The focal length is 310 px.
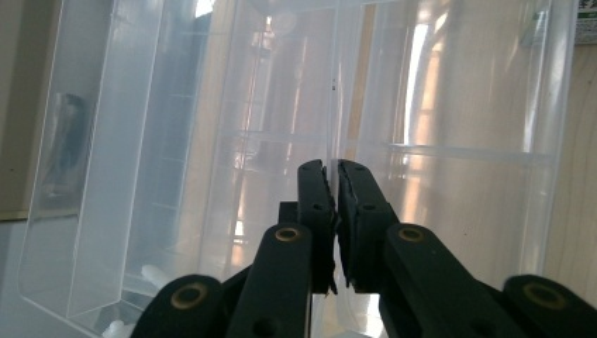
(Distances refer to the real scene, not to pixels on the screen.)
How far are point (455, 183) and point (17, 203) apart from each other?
1295mm

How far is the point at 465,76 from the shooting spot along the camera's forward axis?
0.839 feet

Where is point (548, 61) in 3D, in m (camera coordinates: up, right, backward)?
(0.081, 0.188, -0.228)

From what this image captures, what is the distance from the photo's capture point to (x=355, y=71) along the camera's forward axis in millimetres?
287

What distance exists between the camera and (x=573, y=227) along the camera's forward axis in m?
0.219

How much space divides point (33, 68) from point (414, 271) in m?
1.337

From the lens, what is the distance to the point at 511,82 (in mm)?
241

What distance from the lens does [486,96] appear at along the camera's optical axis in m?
0.248

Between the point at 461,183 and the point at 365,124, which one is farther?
the point at 365,124

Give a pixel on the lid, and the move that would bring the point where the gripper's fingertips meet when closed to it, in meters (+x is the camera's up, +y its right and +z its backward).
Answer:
(438,114), offset (0.054, 0.111, -0.150)

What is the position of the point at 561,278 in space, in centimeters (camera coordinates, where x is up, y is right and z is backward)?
(-8.0, 19.1, -22.1)

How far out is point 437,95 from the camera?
26.5 cm

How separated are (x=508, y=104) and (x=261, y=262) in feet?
0.848

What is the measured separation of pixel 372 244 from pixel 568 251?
228 mm

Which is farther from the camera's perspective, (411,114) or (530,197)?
(411,114)

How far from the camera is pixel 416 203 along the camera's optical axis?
0.875 feet

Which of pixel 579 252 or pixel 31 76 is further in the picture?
pixel 31 76

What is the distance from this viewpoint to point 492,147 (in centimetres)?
24.5
